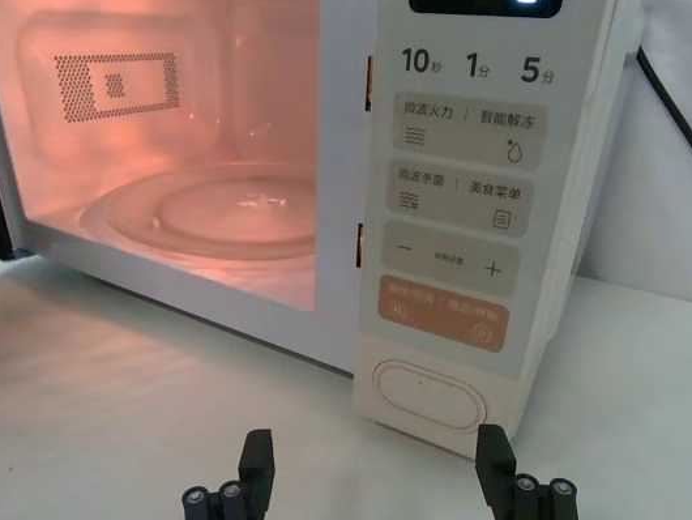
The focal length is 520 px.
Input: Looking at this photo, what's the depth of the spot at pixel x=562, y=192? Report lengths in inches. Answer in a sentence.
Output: From the lens, the spot at pixel x=562, y=192 is about 7.3 in away.
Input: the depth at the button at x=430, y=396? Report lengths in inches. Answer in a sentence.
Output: The depth of the button at x=430, y=396 is 9.7 in.
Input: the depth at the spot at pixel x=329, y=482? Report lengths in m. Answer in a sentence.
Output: The spot at pixel x=329, y=482 appears at a camera distance of 0.249 m.
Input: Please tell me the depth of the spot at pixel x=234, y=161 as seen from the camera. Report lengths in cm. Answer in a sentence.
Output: The estimated depth of the spot at pixel x=234, y=161 from the camera is 62.9 cm.
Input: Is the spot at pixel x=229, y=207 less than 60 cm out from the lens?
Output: Yes
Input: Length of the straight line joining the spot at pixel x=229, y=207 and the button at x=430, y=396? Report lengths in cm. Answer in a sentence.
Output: The segment joining the spot at pixel x=229, y=207 and the button at x=430, y=396 has a length of 28.4 cm.
